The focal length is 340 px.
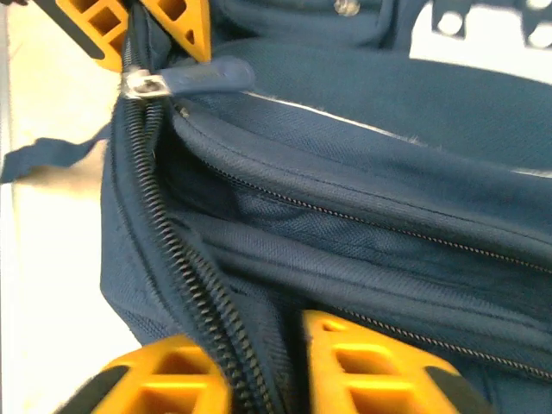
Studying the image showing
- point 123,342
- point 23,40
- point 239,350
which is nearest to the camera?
point 239,350

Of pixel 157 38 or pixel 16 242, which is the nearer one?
pixel 157 38

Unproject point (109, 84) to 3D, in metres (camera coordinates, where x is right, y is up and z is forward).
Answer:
(-0.145, 0.105, 0.288)

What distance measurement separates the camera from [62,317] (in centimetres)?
22.8

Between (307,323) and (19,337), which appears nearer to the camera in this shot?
(307,323)

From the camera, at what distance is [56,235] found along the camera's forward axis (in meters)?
0.247

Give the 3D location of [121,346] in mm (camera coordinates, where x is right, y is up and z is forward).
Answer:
(-104, -93, 222)

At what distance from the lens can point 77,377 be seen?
8.45 inches

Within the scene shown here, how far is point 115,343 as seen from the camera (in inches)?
8.77

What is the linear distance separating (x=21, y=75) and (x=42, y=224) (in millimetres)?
143

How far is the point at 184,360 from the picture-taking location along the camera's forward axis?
0.072 metres

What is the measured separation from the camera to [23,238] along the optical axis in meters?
0.246

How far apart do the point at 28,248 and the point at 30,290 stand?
0.101 feet

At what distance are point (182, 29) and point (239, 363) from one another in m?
0.130

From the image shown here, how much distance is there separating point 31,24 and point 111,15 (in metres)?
0.253

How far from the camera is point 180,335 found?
7.5 centimetres

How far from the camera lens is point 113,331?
0.739 ft
